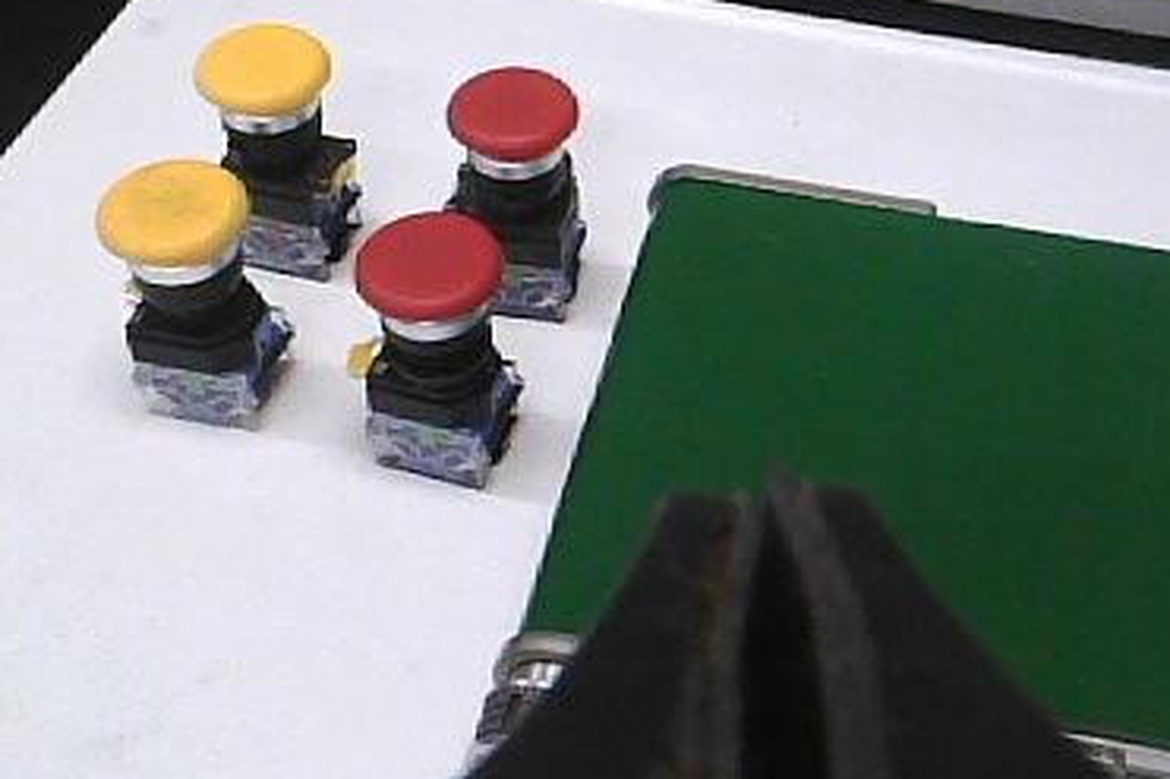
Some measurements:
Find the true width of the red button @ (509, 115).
0.037 m
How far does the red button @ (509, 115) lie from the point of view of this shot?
0.444 m
